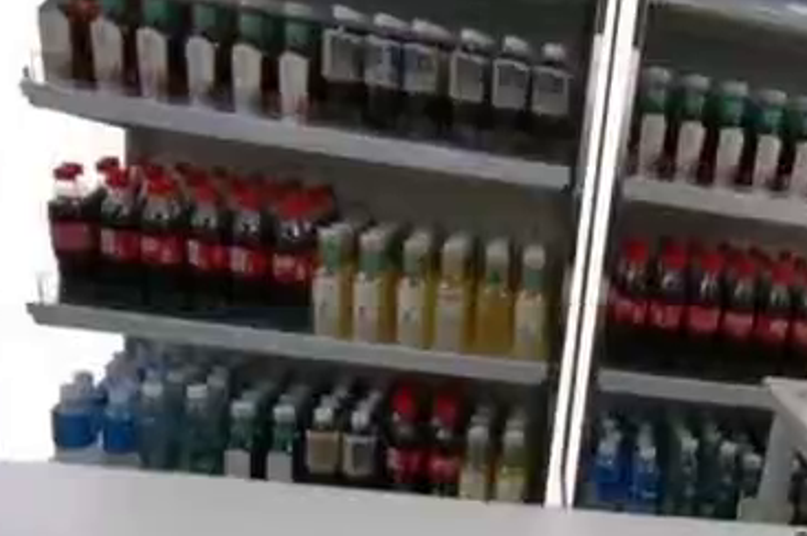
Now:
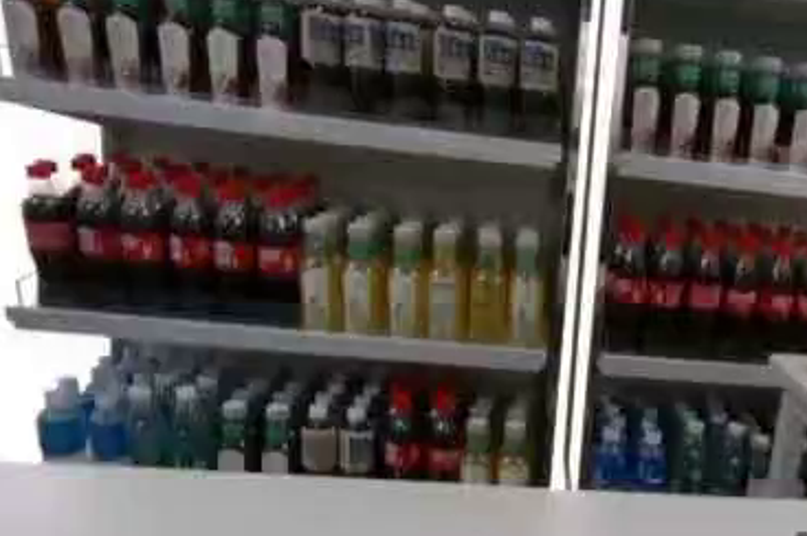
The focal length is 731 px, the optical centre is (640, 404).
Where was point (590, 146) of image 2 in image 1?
[597, 168]
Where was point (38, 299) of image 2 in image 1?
[58, 296]
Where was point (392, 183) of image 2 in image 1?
[405, 197]
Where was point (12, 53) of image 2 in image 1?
[45, 60]
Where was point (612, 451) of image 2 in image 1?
[607, 464]
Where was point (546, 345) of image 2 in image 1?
[547, 360]
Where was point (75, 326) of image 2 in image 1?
[93, 323]
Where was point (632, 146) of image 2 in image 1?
[638, 170]
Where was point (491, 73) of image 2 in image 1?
[504, 96]
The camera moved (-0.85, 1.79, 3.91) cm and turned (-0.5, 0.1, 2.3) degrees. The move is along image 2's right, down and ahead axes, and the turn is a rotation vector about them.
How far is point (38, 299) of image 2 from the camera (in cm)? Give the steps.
Same point in image 1: (58, 296)
Lens distortion: too large to triangulate
Estimated depth ≈ 122.0 cm
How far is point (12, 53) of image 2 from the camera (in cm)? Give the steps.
Same point in image 1: (45, 60)
Lens distortion: small
With the camera's turn undone = (45, 60) rotated by (0.5, -0.1, -2.3) degrees = (27, 76)
Disparity in y = 76 - 53 = 23 px
Pixels from centre = 76 - 404 = -328 px
Depth = (focal length × move down - pixels from centre × move ahead) / disparity = (731 × 1.79 - (-328) × 3.91) / 23 = (1308.49 - (-1282.48)) / 23 = 2590.97 / 23 = 112.7 cm
